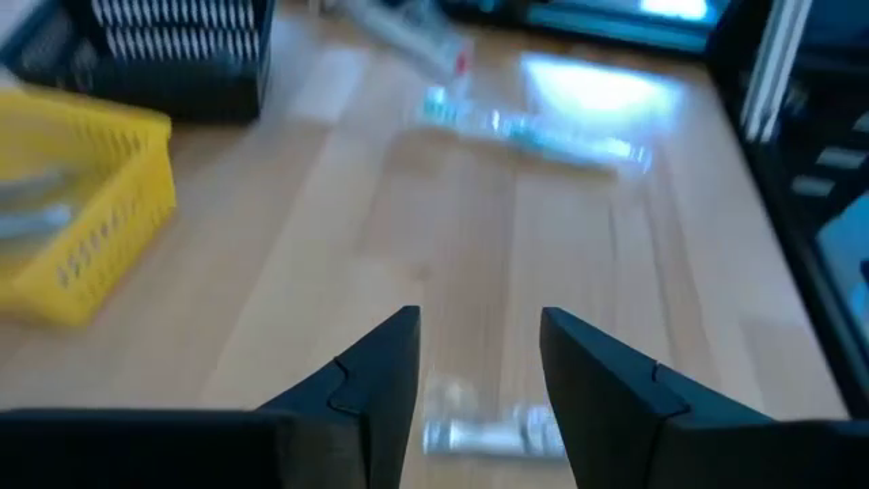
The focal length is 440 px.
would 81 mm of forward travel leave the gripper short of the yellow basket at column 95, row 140 Yes.
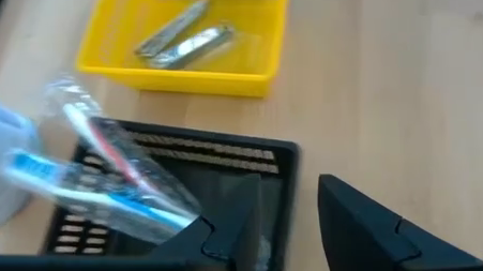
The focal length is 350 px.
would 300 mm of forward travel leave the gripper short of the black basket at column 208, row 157 No.
